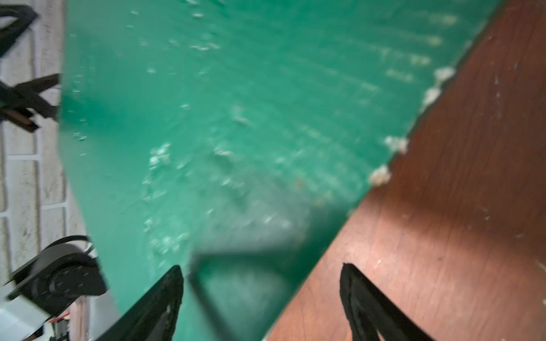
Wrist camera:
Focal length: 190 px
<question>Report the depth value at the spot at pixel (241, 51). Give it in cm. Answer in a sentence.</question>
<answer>Measured from the camera, the spot at pixel (241, 51) is 7.2 centimeters away.</answer>
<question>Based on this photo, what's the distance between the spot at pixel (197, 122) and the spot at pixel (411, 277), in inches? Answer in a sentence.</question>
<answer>The segment joining the spot at pixel (197, 122) and the spot at pixel (411, 277) has a length of 6.8 inches.</answer>
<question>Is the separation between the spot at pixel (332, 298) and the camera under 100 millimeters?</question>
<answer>no</answer>
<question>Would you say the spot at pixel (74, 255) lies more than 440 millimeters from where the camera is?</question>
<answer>no</answer>
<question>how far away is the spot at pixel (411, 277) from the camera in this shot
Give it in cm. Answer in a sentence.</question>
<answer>The estimated depth of the spot at pixel (411, 277) from the camera is 13.8 centimeters.</answer>
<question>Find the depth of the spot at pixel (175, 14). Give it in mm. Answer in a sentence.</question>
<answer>Seen from the camera, the spot at pixel (175, 14) lies at a depth of 102 millimeters.</answer>
